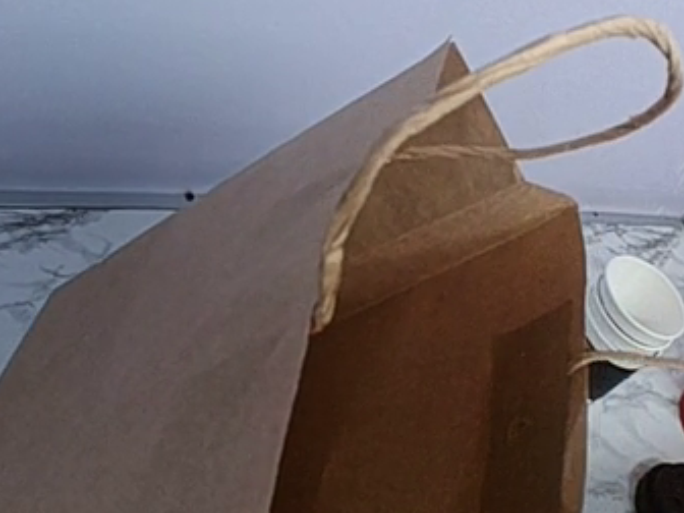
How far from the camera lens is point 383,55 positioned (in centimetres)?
62.6

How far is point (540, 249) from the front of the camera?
0.948 ft

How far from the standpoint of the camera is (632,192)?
2.912 ft

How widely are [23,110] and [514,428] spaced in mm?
512

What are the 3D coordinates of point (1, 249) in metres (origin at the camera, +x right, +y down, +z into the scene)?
(-0.304, -0.006, 0.562)

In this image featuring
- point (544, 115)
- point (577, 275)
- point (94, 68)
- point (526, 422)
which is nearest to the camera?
point (526, 422)

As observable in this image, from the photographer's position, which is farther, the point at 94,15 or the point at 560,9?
the point at 560,9

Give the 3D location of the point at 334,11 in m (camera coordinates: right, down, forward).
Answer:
(-0.002, -0.214, 0.577)

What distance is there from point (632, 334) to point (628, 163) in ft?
1.231

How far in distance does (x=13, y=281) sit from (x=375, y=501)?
424 millimetres

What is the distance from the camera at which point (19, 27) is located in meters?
0.502

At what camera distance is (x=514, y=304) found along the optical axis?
0.913 feet

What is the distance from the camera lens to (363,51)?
2.026 ft

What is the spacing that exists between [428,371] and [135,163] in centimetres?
46.0

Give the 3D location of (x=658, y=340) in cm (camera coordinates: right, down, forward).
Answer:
(26.5, 6.9, 53.3)

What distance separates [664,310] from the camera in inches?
21.95

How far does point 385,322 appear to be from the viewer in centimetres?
29.8

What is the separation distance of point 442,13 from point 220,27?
0.204 m

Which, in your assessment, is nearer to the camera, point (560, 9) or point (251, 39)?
point (251, 39)

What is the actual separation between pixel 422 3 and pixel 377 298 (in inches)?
15.08

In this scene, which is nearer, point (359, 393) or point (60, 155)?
point (359, 393)

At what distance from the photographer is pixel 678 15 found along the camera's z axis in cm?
67.2

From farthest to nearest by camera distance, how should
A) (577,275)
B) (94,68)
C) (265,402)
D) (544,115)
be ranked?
(544,115) → (94,68) → (577,275) → (265,402)
